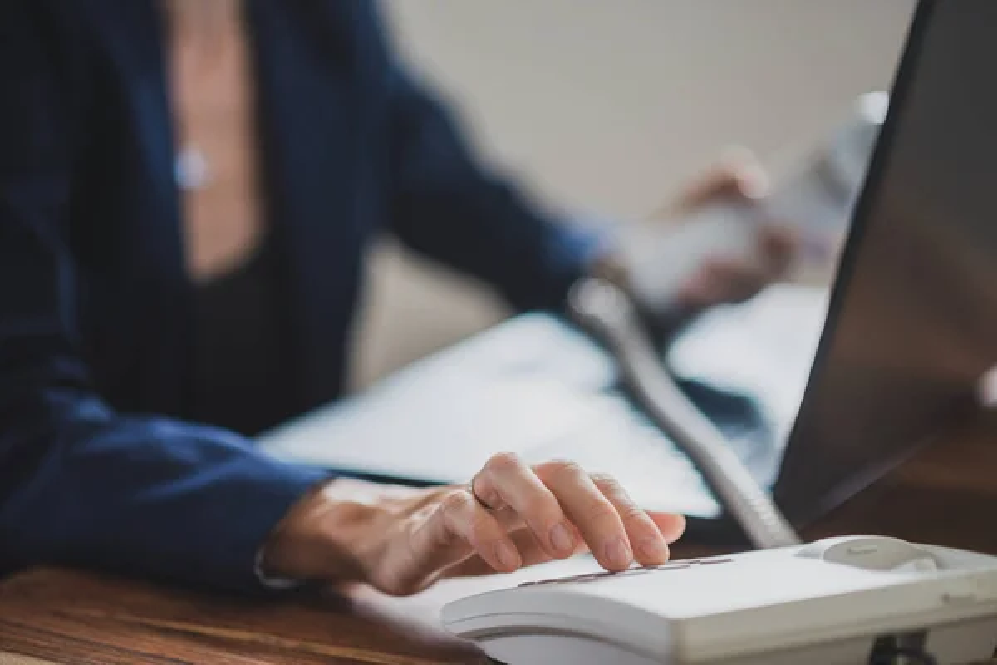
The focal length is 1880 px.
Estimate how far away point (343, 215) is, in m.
1.458
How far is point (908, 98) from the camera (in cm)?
80.2
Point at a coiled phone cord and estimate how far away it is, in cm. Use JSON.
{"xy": [678, 411], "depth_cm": 106.6}
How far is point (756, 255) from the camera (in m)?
1.332
